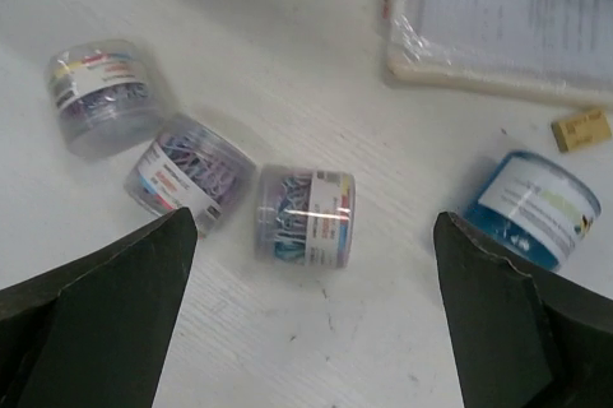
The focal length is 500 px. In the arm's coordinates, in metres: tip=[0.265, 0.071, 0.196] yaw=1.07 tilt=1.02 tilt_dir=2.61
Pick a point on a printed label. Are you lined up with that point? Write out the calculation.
Printed label: at (537, 199)
Spot straight below the gripper: (312, 226)
Offset right in the picture ≈ 0.124 m
Offset up in the picture ≈ 0.015 m
Picture right, in the arm's axes = (cos(yaw), sin(yaw)) = (cos(1.07), sin(1.07)) = (0.480, 0.877)
Picture up, in the arm's axes = (-sin(yaw), cos(yaw)) = (-0.877, 0.480)
Move = offset right × picture right + offset up × picture up = 0.124 × (0.480, 0.877) + 0.015 × (-0.877, 0.480) = (0.046, 0.116) m
Goal = tip + move = (0.265, 0.071) + (0.046, 0.116) = (0.311, 0.187) m
Length of the move = √(0.046² + 0.116²) = 0.125 m
Lined up (within 0.02 m)? 0.125 ≥ 0.02, so no
